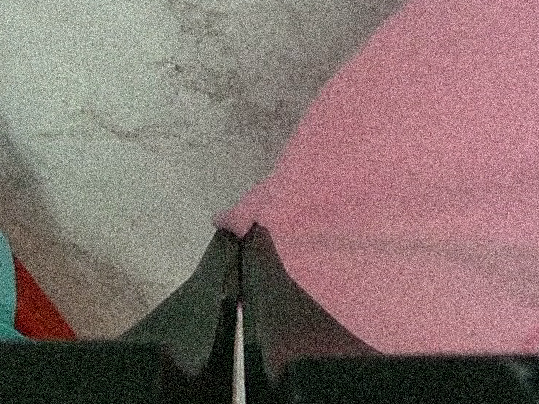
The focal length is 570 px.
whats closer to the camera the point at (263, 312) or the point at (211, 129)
point at (263, 312)

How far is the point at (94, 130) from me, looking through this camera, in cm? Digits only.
42.0

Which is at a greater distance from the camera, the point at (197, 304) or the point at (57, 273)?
point at (57, 273)

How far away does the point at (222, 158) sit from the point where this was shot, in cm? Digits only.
41.2

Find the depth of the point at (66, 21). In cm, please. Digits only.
42.0

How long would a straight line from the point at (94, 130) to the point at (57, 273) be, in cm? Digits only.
11.0

